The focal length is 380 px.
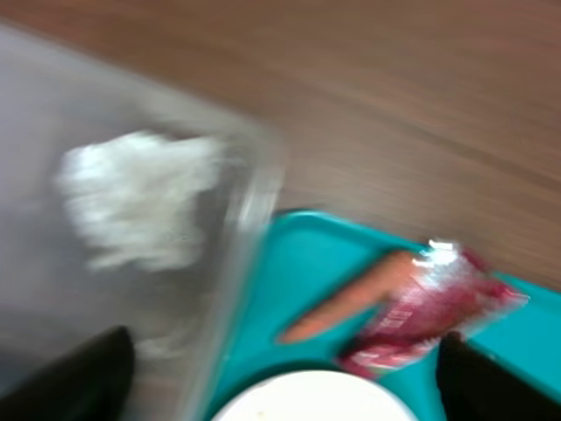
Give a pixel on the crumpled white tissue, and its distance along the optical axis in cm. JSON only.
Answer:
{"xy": [136, 213], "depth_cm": 28.9}

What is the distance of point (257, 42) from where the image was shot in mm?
303

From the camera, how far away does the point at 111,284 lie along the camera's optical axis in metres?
0.287

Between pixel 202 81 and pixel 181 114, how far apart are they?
0.031m

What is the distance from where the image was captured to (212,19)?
0.983 feet

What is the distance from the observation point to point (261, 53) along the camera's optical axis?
0.303 m

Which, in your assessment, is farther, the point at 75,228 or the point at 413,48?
the point at 413,48

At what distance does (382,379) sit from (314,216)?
0.147m

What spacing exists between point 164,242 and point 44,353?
12.0cm

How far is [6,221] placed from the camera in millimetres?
280

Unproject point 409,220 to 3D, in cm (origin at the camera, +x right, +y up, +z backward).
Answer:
(10.8, -0.8, -31.5)

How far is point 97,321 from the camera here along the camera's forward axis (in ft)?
0.940

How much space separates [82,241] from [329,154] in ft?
0.660

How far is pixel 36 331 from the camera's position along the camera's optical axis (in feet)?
0.927

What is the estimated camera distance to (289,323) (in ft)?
0.992

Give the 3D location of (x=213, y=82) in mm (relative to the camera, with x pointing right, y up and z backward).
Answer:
(-53, 101, -299)

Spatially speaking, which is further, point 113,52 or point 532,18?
point 532,18
